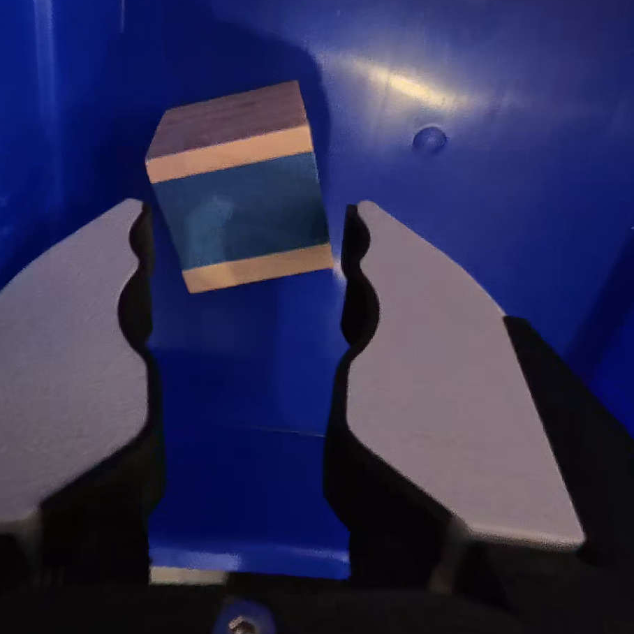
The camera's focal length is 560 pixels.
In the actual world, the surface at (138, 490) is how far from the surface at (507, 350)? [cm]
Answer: Somewhere around 5.8 centimetres.
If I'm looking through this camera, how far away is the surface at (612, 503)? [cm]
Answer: Its depth is about 7.4 centimetres.
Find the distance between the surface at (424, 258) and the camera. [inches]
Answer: It's 4.3 inches away.
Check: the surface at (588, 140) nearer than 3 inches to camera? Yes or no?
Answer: no
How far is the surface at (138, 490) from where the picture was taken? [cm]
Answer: Close to 7.4 centimetres.
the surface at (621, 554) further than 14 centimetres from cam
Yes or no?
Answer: no
